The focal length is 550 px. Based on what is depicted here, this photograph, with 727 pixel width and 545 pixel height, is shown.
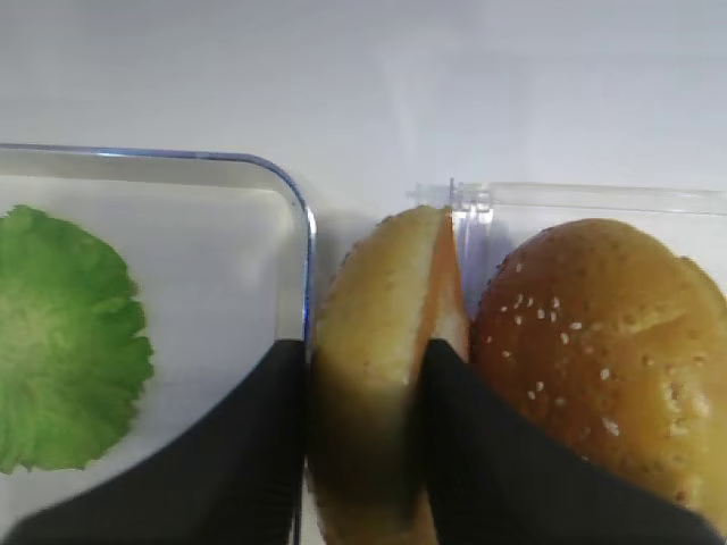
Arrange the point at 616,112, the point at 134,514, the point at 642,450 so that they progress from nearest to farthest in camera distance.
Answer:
the point at 134,514 → the point at 642,450 → the point at 616,112

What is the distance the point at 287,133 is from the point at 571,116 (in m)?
0.111

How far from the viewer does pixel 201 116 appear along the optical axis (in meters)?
0.234

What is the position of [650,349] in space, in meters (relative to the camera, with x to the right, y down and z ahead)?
(0.061, 0.020, 0.121)

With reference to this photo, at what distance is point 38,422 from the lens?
0.250m

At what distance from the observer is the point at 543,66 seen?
21.1 centimetres

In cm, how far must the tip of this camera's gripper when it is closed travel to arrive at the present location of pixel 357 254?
2.5

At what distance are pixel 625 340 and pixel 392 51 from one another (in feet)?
0.479

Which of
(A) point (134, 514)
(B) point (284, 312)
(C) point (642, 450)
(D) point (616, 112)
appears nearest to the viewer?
(A) point (134, 514)

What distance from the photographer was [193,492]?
6.3 cm

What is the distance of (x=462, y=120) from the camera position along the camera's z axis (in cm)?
21.6

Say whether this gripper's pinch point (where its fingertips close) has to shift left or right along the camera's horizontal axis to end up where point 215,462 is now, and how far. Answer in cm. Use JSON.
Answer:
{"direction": "left", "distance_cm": 1.9}

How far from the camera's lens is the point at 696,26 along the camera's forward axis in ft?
0.660

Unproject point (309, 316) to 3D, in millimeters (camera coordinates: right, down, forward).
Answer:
(-23, 24, 222)

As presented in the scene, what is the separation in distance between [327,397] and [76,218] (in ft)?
0.622

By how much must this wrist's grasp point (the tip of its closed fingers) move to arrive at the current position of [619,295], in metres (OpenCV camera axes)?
(0.059, -0.016, 0.006)

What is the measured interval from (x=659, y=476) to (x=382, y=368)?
66 millimetres

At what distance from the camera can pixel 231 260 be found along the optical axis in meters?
0.234

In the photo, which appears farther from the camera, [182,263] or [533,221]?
[182,263]

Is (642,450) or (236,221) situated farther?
(236,221)

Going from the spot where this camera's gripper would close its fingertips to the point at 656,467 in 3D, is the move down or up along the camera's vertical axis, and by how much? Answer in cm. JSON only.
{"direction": "down", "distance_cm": 1.9}

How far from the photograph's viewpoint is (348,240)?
0.226 metres

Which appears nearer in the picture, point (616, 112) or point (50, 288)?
point (616, 112)

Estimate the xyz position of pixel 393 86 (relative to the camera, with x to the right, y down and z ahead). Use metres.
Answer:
(0.011, -0.067, 0.220)

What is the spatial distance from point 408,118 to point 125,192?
12.5 centimetres

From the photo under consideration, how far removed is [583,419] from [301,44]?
17.5 centimetres

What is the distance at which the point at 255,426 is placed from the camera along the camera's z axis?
0.268 feet
